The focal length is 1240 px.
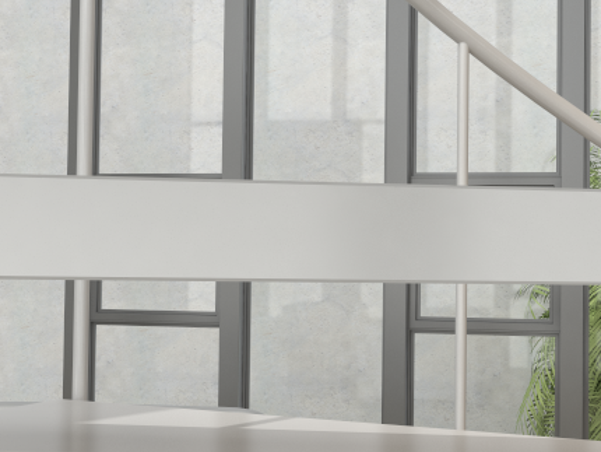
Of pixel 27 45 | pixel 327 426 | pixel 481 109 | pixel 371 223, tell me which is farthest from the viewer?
pixel 27 45

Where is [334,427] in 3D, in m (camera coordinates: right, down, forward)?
(0.03, 0.18, 1.14)

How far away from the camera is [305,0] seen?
22.4 ft

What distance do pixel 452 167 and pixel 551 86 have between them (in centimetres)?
67

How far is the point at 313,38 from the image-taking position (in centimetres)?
682

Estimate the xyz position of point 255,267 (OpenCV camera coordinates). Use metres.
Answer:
(-0.03, 0.02, 0.73)

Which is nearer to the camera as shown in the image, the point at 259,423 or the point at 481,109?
the point at 259,423

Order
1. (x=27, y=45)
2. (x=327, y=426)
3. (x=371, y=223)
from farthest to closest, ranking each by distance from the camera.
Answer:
1. (x=27, y=45)
2. (x=327, y=426)
3. (x=371, y=223)

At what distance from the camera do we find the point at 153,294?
7.00 m

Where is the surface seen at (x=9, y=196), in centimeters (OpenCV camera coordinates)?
(-17, -2, 70)

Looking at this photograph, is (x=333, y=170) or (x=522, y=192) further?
(x=333, y=170)

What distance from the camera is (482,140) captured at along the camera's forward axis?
6.58 meters

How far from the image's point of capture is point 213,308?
6906mm

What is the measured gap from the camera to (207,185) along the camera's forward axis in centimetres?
73

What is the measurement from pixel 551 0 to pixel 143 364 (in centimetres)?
300

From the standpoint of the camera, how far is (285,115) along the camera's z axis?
269 inches

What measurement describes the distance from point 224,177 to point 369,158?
802 mm

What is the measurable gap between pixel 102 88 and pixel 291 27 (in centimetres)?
115

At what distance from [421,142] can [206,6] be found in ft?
4.76

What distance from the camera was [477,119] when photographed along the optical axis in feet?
21.6

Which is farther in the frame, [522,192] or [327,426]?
[327,426]

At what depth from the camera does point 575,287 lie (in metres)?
6.33

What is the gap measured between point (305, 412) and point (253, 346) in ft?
1.51
